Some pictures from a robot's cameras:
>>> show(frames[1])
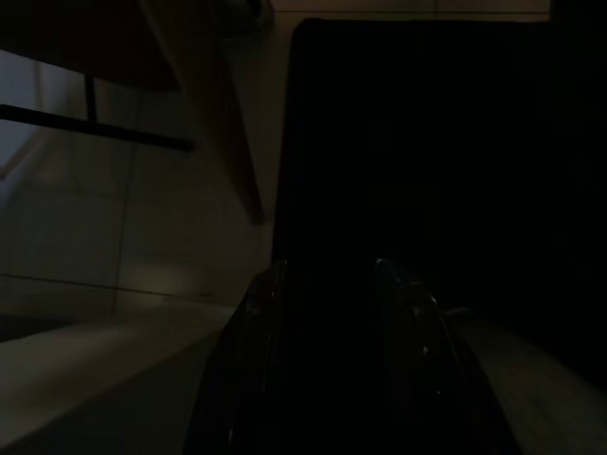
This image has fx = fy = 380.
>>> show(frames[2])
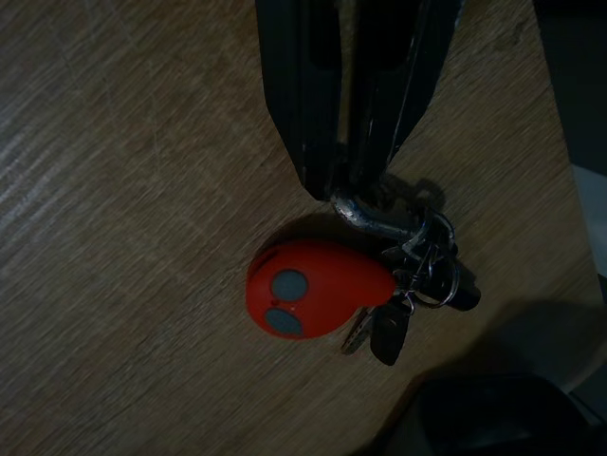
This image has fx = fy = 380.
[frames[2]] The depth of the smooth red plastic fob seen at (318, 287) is 12.2 cm.
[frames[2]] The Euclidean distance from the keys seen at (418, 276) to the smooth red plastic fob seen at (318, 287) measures 3.7 cm.
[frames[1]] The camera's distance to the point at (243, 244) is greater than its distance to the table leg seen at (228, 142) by 33.7 cm.
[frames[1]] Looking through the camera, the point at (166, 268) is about 78.6 cm away.
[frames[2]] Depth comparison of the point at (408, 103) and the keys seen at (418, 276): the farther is the keys seen at (418, 276).
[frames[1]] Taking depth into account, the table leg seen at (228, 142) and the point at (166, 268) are 44.9 cm apart.
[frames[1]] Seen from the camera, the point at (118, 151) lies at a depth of 82.1 cm.
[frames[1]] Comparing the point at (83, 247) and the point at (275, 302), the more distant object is the point at (83, 247).
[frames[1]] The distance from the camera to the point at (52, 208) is 83.7 cm.
